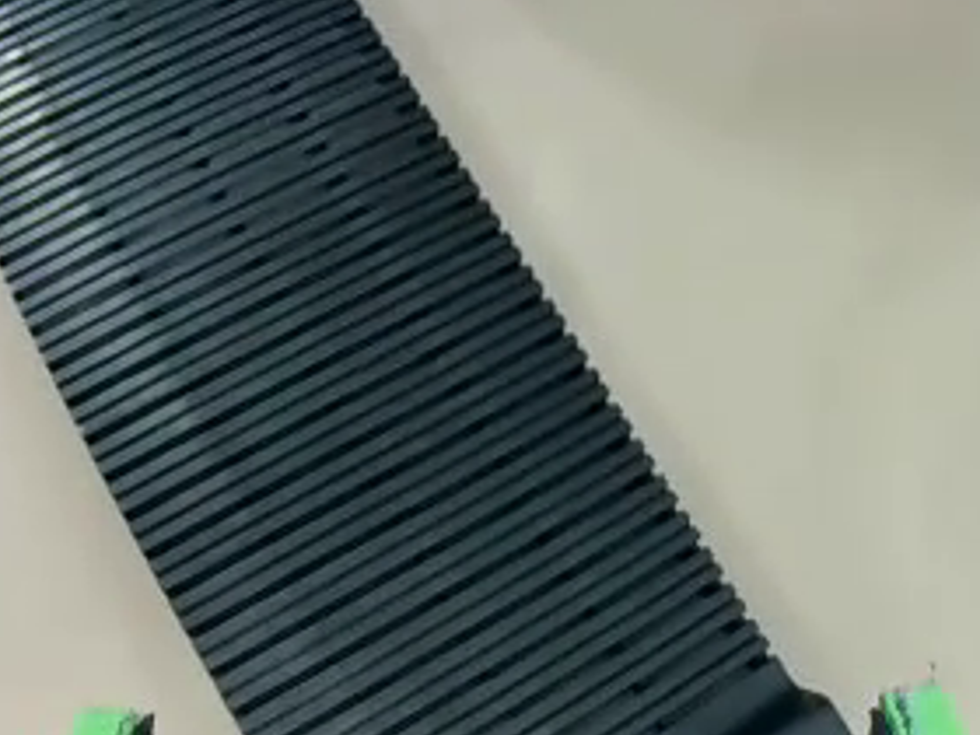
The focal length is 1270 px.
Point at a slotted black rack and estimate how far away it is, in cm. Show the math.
Pixel: (495, 673)
Endpoints: (124, 511), (522, 263)
Span in pixels = √((522 - 124)² + (511 - 263)²) = 469 px
Real span ≈ 17.5 cm
Distance from the camera = focal length · real span / span in pixels = 1270 · 17.5 / 469 = 47.4 cm
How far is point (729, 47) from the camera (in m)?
0.555
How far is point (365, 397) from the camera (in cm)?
46.0
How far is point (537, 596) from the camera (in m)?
0.445
